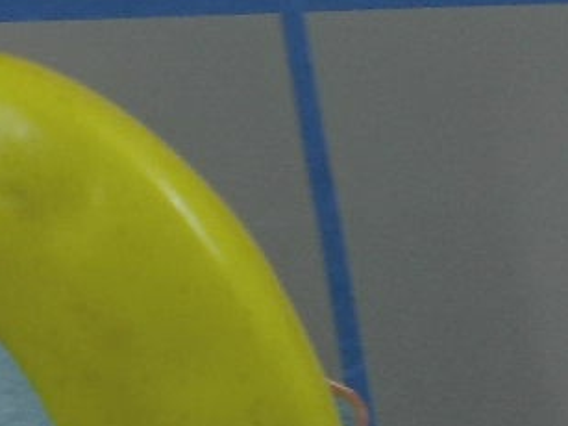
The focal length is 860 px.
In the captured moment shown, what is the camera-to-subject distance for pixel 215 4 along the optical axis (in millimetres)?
305

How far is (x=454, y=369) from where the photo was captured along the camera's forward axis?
339mm

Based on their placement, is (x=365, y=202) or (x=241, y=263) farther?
(x=365, y=202)

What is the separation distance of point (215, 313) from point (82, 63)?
18.5cm

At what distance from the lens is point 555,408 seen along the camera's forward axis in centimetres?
36.0

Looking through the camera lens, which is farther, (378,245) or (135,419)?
(378,245)

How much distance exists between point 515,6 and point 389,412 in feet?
0.570

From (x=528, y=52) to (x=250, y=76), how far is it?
5.05 inches

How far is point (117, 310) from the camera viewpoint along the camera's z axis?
113 millimetres

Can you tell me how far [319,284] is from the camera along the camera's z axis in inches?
12.37

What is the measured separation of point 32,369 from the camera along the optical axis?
11.9 cm

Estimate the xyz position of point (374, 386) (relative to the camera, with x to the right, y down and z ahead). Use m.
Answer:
(0.033, 0.063, 0.321)

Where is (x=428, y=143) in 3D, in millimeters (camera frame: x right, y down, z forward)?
(55, -27, 342)

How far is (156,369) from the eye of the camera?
0.371 ft

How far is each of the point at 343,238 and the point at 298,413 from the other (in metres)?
0.204

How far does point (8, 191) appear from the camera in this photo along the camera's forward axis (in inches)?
4.46

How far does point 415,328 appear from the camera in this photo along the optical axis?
33.2cm

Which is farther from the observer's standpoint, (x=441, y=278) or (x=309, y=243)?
(x=441, y=278)

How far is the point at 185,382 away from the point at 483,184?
25.9 centimetres

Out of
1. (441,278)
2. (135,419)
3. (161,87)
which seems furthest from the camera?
(441,278)

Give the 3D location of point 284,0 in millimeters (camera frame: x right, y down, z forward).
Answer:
(0, -78, 318)

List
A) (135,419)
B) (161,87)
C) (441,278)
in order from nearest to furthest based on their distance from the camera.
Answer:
1. (135,419)
2. (161,87)
3. (441,278)

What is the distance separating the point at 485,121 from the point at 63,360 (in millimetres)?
270
